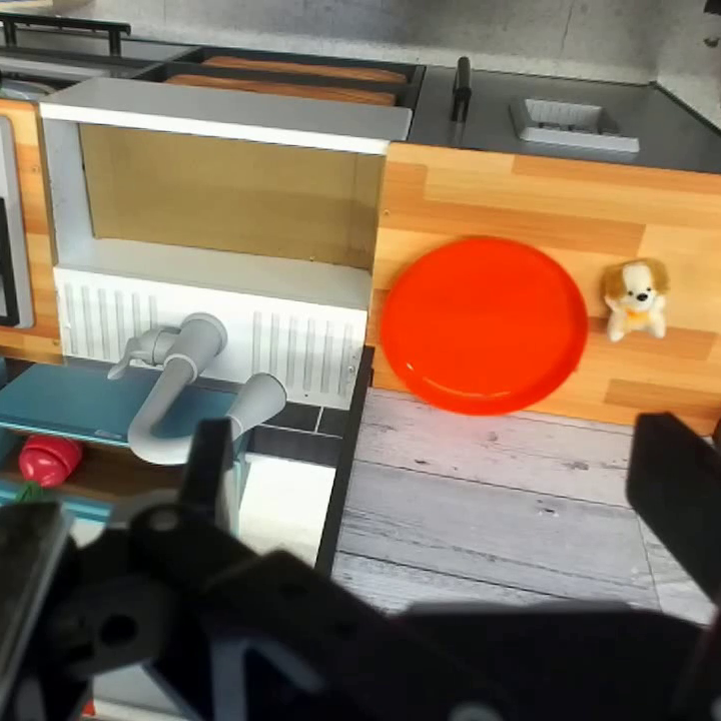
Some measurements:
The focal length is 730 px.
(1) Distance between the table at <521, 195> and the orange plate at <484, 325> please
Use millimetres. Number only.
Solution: 126
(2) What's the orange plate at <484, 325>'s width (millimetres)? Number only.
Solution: 191
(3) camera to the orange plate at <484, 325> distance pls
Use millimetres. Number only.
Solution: 690
